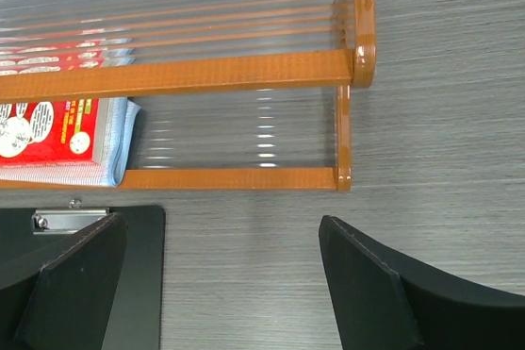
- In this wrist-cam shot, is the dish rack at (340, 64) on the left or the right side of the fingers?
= right
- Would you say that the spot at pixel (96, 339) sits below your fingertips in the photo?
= yes
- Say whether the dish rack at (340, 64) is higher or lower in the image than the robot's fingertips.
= higher
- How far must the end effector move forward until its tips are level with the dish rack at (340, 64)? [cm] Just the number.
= 10.6
